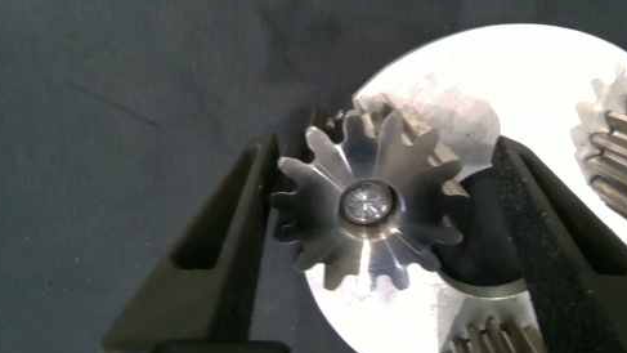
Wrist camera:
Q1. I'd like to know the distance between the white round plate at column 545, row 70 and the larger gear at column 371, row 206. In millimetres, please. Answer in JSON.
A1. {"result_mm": 71}

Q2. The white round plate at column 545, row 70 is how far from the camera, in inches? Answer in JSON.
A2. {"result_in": 4.7}

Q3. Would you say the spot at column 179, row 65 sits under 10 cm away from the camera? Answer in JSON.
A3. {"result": false}

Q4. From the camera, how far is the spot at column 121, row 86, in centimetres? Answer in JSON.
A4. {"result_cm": 13.8}

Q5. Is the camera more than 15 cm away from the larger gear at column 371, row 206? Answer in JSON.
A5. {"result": false}

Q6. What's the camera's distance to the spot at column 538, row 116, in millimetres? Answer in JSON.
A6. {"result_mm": 125}

